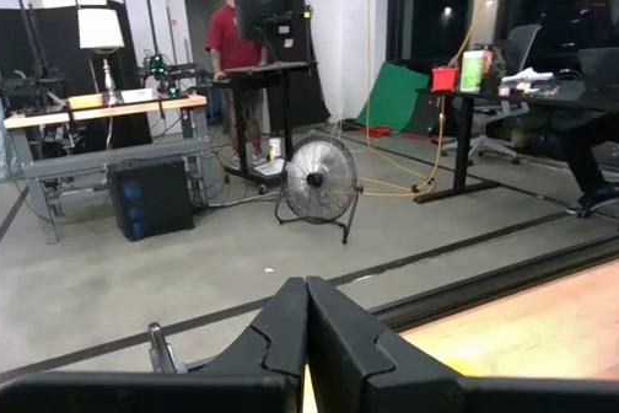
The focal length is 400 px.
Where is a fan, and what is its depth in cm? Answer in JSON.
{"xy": [319, 188], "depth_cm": 232.7}
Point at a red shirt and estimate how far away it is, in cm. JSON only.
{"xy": [241, 53], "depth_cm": 308.9}
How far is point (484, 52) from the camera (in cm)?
219.8
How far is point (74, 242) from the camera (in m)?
2.593
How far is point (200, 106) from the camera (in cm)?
258.9
